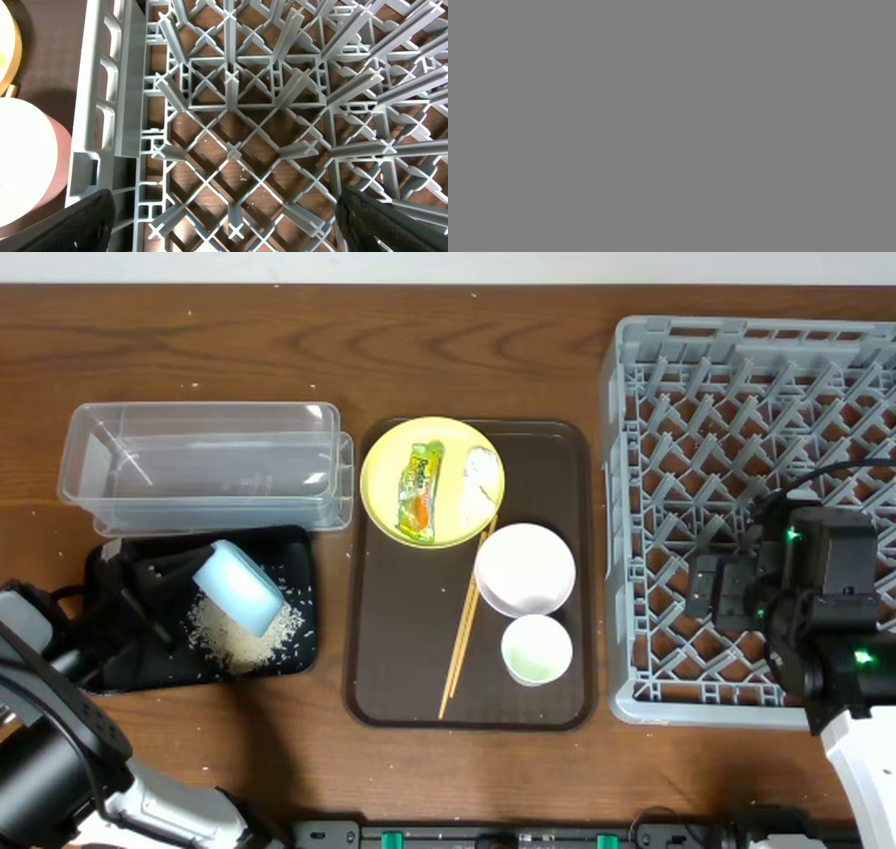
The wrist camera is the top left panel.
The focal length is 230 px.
For alignment with the white bowl at (28, 168), what lateral step should the arm take (meters)? Round it. Use a full sentence.
To be in line with the white bowl at (28, 168), the fingertips should slide 0.17 m left.
Estimate the distance between the camera and the white bowl at (28, 168). Give it in meters. Round it. Use a full sentence.
The range from the camera to the white bowl at (28, 168) is 0.20 m.
